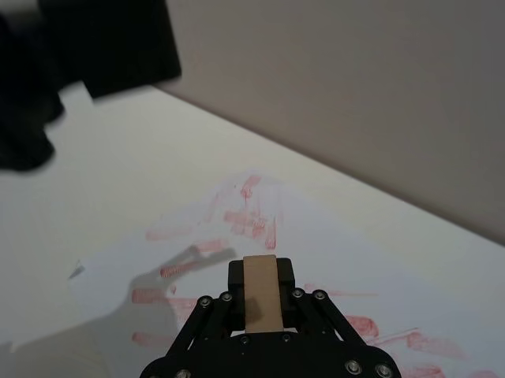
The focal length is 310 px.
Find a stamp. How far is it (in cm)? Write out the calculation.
Location: (262, 293)
Edge pixels: (244, 295), (279, 292)
Apparent size = sqrt((279 - 244)^2 + (295 - 292)^2) = 35 px
Actual size: about 1.7 cm
Depth = focal length * actual size / apparent size = 310 * 1.7 / 35 = 15.1 cm
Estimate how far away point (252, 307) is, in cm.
14.3
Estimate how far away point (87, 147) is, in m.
0.406
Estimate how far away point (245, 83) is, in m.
0.392
